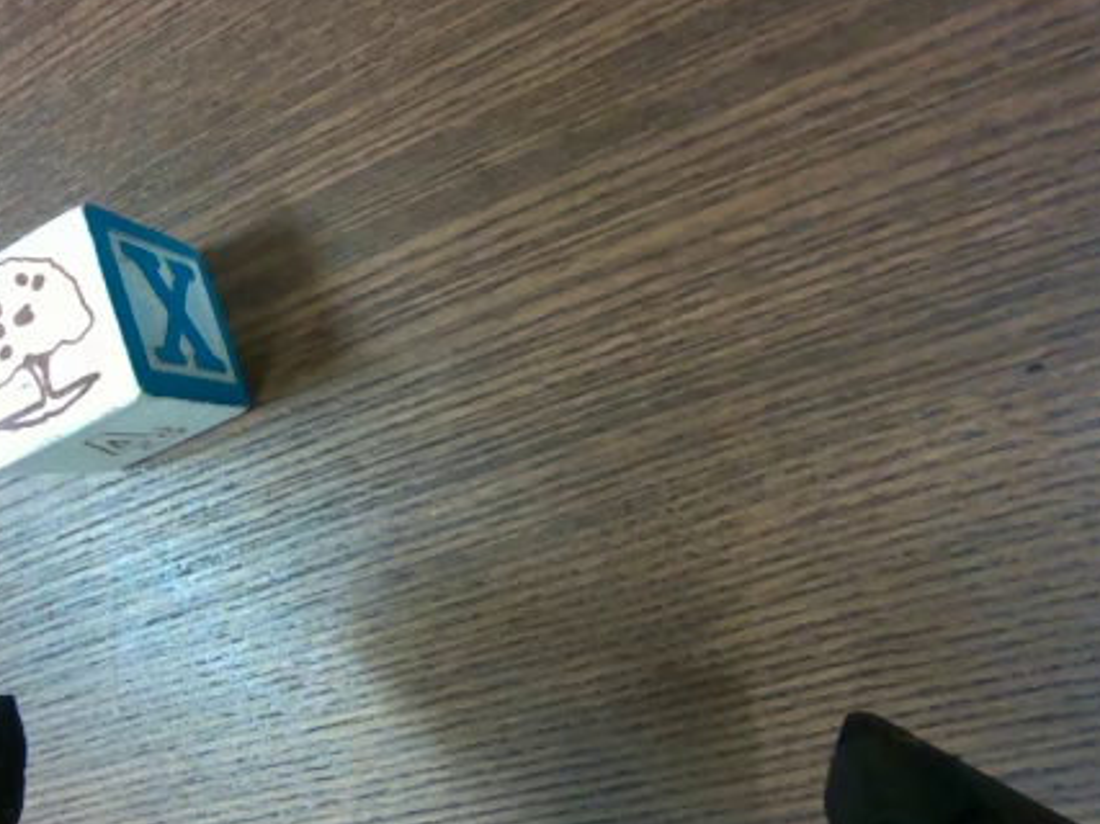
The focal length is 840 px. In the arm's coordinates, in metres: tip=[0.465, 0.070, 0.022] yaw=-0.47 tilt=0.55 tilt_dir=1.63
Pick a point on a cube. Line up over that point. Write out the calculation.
Cube: at (83, 333)
Where the gripper would land: (493, 682)
Gap right in the image ≈ -0.051 m
Gap up in the image ≈ 0.052 m
Image right, in the arm's axes = (cos(yaw), sin(yaw)) = (cos(-0.47), sin(-0.47)) = (0.892, -0.453)
Image up, in the arm's axes = (-sin(yaw), cos(yaw)) = (0.453, 0.892)
Move = gap right × image right + gap up × image up = -0.051 × (0.892, -0.453) + 0.052 × (0.453, 0.892) = (-0.022, 0.069) m
Target = tip + move = (0.465, 0.070) + (-0.022, 0.069) = (0.443, 0.139) m
Length of the move = √((-0.022)² + 0.069²) = 0.072 m
Lined up to begin with (within 0.02 m)? 0.072 ≥ 0.02, so no
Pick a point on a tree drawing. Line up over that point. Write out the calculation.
Tree drawing: at (27, 315)
Where the gripper would land: (493, 682)
Gap right in the image ≈ -0.060 m
Gap up in the image ≈ 0.055 m
Image right, in the arm's axes = (cos(yaw), sin(yaw)) = (cos(-0.47), sin(-0.47)) = (0.892, -0.453)
Image up, in the arm's axes = (-sin(yaw), cos(yaw)) = (0.453, 0.892)
Move = gap right × image right + gap up × image up = -0.060 × (0.892, -0.453) + 0.055 × (0.453, 0.892) = (-0.029, 0.076) m
Target = tip + move = (0.465, 0.070) + (-0.029, 0.076) = (0.436, 0.146) m
Length of the move = √((-0.029)² + 0.076²) = 0.081 m
Lined up to begin with (within 0.02 m)? 0.081 ≥ 0.02, so no
